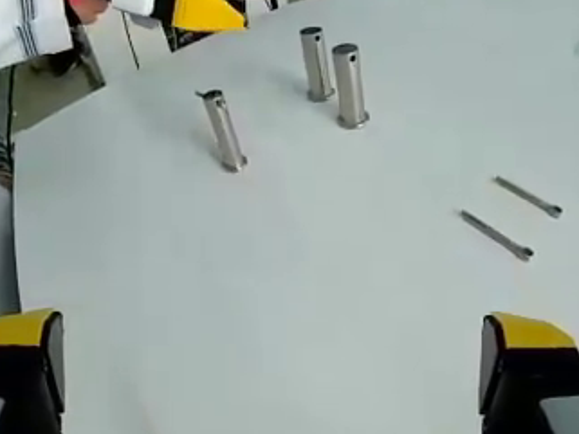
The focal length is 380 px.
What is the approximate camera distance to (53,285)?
0.23 meters

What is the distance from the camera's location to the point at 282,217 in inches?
9.53

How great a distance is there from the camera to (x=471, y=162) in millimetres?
243

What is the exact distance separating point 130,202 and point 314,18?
38.4 cm

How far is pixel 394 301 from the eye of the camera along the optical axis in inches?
7.38

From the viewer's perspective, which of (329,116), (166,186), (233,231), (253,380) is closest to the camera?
(253,380)

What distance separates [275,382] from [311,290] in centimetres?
5.4

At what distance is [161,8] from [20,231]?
0.746ft

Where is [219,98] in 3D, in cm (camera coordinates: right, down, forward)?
(-4.6, -7.8, 23.9)

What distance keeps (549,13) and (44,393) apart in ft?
2.11

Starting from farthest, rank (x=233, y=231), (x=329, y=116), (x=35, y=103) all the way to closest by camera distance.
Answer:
1. (x=35, y=103)
2. (x=329, y=116)
3. (x=233, y=231)

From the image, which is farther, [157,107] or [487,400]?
[157,107]

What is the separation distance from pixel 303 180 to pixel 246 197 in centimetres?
4.1

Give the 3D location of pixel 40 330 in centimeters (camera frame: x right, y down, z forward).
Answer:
(-6.6, 3.5, 8.6)

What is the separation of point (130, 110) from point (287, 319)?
31.4cm

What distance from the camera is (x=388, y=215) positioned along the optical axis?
0.747 ft

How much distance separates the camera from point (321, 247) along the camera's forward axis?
220 mm

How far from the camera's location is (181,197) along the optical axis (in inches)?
10.74

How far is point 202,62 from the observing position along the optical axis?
1.463 ft

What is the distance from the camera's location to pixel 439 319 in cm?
17.5

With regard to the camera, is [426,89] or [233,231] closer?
[233,231]

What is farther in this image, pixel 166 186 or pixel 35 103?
pixel 35 103

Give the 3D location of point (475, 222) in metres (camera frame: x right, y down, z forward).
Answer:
(0.111, 0.007, 0.210)
